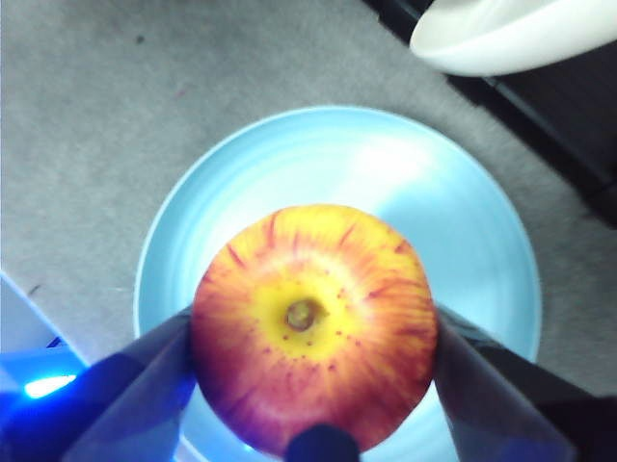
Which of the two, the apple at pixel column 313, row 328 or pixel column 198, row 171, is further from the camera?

Pixel column 198, row 171.

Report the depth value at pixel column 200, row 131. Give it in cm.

~25.6 cm.

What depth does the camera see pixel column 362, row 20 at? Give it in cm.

~26.0 cm.

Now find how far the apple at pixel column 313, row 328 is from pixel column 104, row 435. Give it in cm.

~5.0 cm.

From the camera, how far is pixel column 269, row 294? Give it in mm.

~112 mm.

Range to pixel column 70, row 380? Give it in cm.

~8.4 cm.

